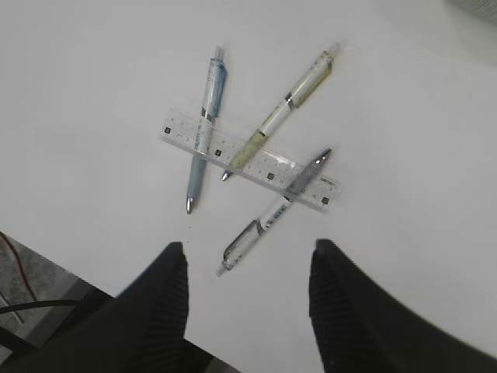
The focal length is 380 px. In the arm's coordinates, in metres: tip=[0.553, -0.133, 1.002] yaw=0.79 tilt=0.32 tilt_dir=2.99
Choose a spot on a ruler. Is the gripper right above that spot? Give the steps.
Ruler: pixel (250, 159)
Going straight down, the gripper lands at: (288, 159)
Offset right in the picture ≈ -0.033 m
Offset up in the picture ≈ -0.001 m
Picture right, in the arm's axes = (cos(yaw), sin(yaw)) = (cos(0.79), sin(0.79)) = (0.704, 0.710)
Picture up, in the arm's axes = (-sin(yaw), cos(yaw)) = (-0.710, 0.704)
Move = offset right · picture right + offset up · picture up = -0.033 · (0.704, 0.710) + (-0.001) · (-0.710, 0.704) = (-0.023, -0.024) m
Goal = tip + move = (0.553, -0.133) + (-0.023, -0.024) = (0.530, -0.157) m
Distance to move = √((-0.023)² + (-0.024)²) = 0.033 m
Lined up (within 0.02 m)? 0.033 ≥ 0.02, so no
